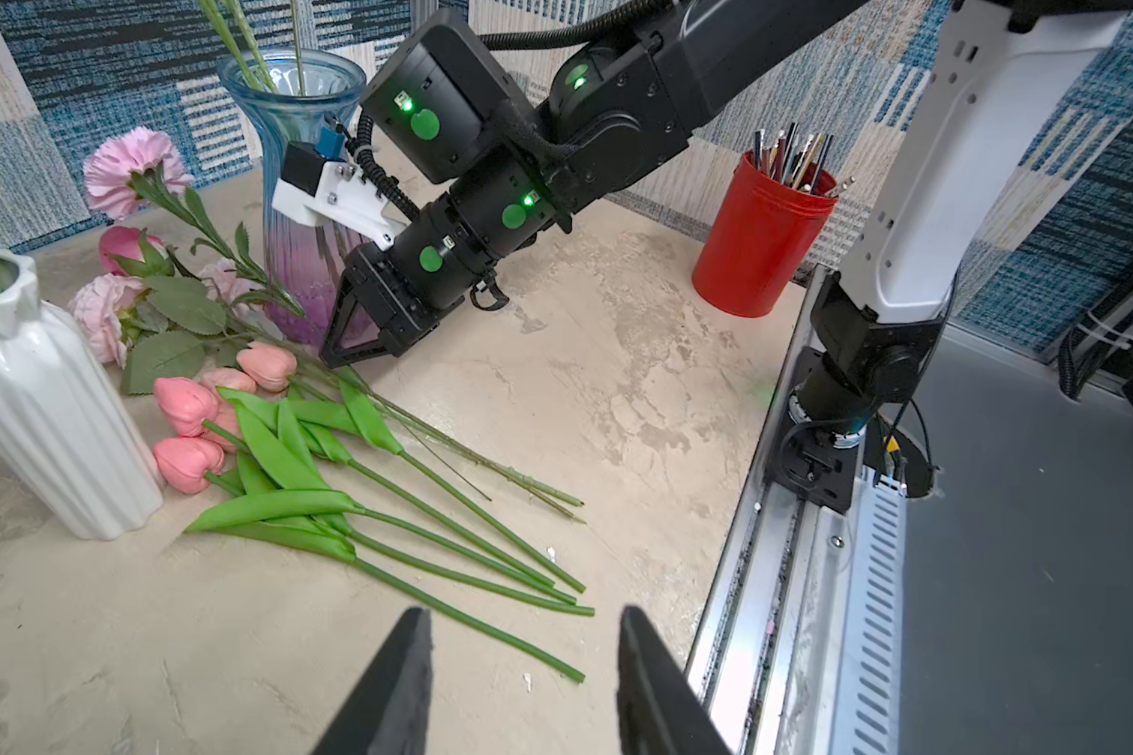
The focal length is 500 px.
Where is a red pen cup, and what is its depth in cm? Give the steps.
Position in the image: (769, 219)
Endpoints: (719, 308), (786, 186)
Size in the image = √((786 − 719)² + (308 − 186)²) = 139 px
Actual size ≈ 15.0 cm
Distance from the camera = focal length × actual size / size in the image = 500 × 15.0 / 139 = 54.0 cm
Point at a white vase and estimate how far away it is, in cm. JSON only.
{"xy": [19, 372], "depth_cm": 24.4}
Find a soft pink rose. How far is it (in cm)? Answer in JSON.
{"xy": [109, 294], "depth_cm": 40.1}
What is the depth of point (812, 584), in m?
0.39
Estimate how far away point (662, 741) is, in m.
0.07
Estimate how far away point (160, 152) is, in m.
0.36
